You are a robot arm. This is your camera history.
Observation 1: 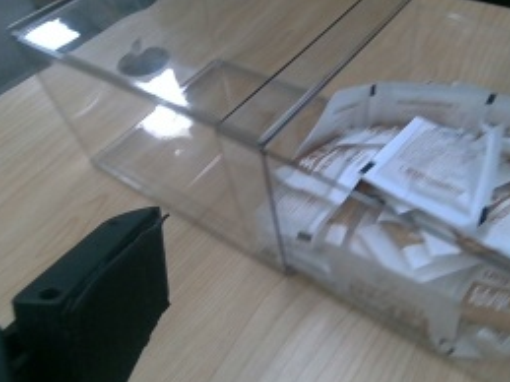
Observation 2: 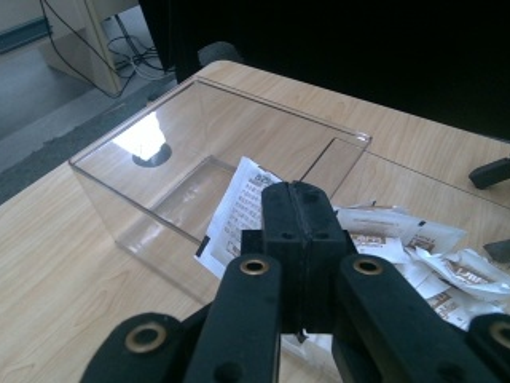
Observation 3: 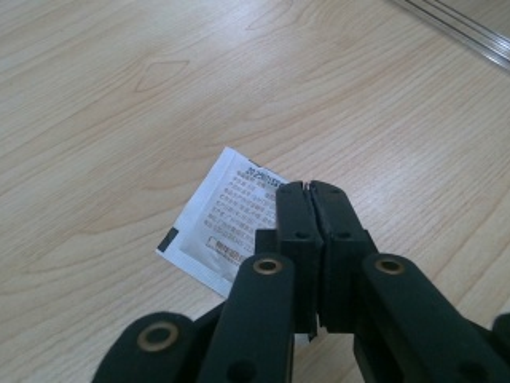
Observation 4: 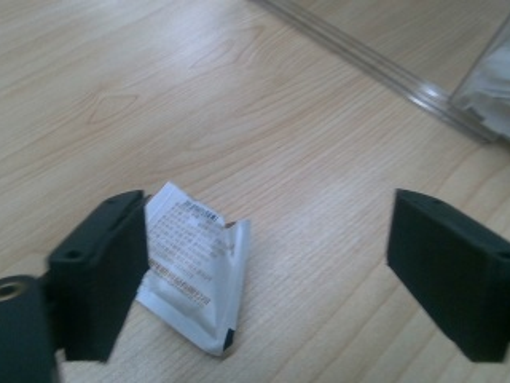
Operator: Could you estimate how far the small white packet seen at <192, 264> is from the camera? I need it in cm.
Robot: The camera is 13.6 centimeters from the small white packet seen at <192, 264>.
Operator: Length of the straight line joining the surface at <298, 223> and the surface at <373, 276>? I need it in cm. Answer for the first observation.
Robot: I get 4.7 centimeters.
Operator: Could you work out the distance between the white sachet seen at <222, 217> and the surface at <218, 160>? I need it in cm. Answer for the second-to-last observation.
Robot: It's about 2.7 centimeters.
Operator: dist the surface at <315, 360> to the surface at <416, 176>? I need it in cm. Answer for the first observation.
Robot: Close to 10.9 centimeters.
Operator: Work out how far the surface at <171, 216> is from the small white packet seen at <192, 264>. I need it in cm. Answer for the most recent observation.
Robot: 2.6 centimeters or so.
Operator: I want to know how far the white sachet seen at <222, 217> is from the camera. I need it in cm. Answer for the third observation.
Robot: I'd estimate 13.8 centimeters.
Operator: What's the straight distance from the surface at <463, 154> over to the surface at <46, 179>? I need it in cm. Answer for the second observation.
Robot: That's roughly 50.9 centimeters.
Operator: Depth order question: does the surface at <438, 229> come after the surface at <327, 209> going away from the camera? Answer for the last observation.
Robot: no
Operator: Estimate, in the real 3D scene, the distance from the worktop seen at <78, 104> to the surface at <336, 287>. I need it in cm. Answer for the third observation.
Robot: That's roughly 15.3 centimeters.
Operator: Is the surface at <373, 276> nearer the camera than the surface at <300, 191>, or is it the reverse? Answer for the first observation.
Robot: That would be the surface at <373, 276>.
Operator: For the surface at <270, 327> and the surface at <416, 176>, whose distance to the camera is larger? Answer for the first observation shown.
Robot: The surface at <270, 327> is more distant.
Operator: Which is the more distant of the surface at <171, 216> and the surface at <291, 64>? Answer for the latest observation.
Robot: The surface at <291, 64>, by depth.
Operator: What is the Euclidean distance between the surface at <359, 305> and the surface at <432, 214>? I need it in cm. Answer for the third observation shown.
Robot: Roughly 7.6 centimeters in a straight line.
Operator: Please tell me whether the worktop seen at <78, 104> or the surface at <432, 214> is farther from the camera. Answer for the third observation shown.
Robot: The worktop seen at <78, 104> sits farther back.
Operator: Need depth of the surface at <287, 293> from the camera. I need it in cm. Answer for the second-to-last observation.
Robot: 6.4 centimeters, roughly.
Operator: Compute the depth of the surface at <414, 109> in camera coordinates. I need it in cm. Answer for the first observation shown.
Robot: Roughly 25.0 centimeters from the viewpoint.
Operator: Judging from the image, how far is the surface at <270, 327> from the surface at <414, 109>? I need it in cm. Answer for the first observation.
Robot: 15.3 centimeters
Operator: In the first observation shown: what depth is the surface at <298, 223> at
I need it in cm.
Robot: The camera is 22.1 centimeters from the surface at <298, 223>.
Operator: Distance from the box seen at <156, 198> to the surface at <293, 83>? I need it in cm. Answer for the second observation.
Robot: Somewhere around 29.5 centimeters.
